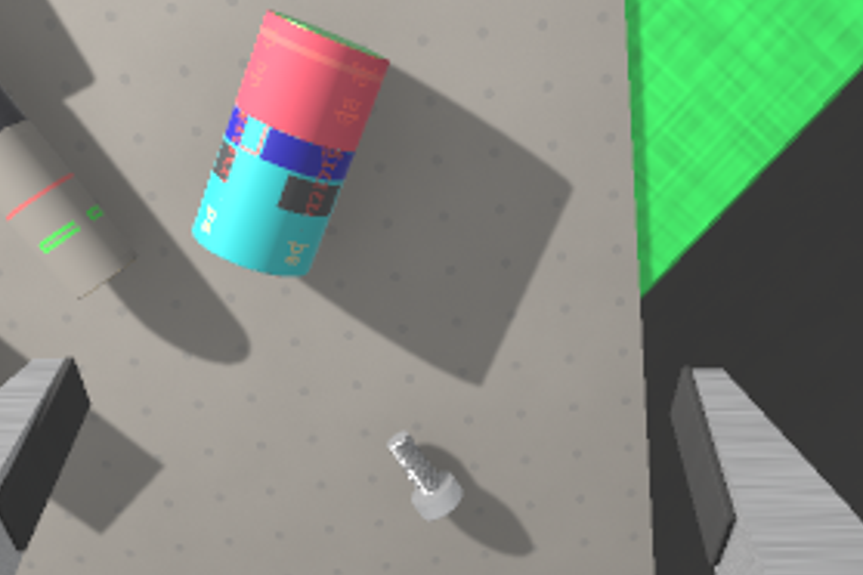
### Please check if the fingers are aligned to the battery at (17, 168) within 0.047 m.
no

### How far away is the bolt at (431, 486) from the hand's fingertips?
0.137 m

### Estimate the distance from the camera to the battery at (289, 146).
0.207 m

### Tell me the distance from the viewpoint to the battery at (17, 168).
0.220 m

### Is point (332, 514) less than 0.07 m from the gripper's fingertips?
no

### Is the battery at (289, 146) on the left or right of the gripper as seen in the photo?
left

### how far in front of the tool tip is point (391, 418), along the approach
0.087 m

